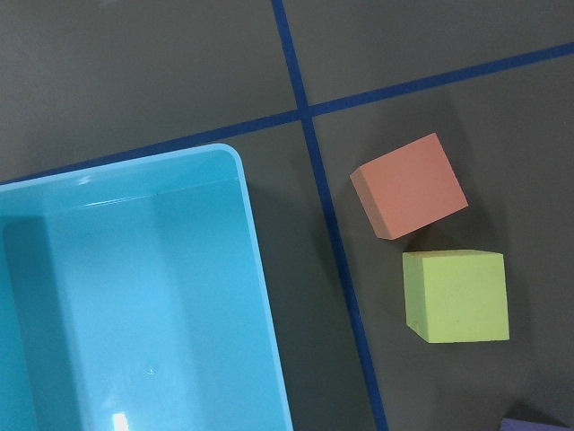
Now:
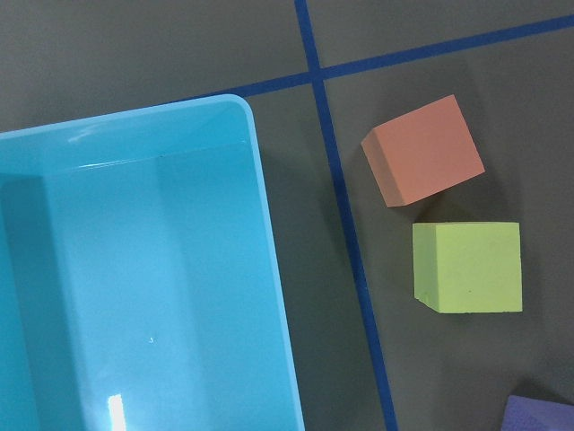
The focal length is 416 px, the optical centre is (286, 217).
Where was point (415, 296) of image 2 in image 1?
[407, 324]
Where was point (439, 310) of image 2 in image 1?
[429, 340]
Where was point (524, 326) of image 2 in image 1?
[514, 350]
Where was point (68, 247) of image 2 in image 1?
[69, 284]
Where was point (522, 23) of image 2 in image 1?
[502, 57]
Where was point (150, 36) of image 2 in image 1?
[144, 79]
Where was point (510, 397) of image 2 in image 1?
[504, 420]
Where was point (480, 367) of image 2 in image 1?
[472, 392]
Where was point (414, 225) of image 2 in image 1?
[404, 255]
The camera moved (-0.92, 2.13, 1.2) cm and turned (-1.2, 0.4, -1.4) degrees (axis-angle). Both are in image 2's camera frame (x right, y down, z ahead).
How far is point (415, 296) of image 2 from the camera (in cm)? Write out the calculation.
Match in image 1: (407, 324)
Lens distortion: small
With the camera's turn undone = (407, 324) rotated by (1.2, -0.4, 1.4) degrees = (401, 317)
Disparity in y = 317 - 296 = 21 px
Pixels from centre = 317 - 217 = 100 px
Depth = (focal length * move down - pixels from centre * move ahead) / disparity = (416 * 2.13 - 100 * 1.2) / 21 = (886.08 - 120) / 21 = 766.08 / 21 = 36.5 cm
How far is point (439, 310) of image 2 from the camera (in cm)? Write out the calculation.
Match in image 1: (429, 340)
Lens distortion: small
With the camera's turn undone = (429, 340) rotated by (1.2, -0.4, 1.4) degrees = (422, 334)
Disparity in y = 334 - 310 = 24 px
Pixels from centre = 334 - 217 = 117 px
Depth = (focal length * move down - pixels from centre * move ahead) / disparity = (416 * 2.13 - 117 * 1.2) / 24 = (886.08 - 140.4) / 24 = 745.68 / 24 = 31.1 cm
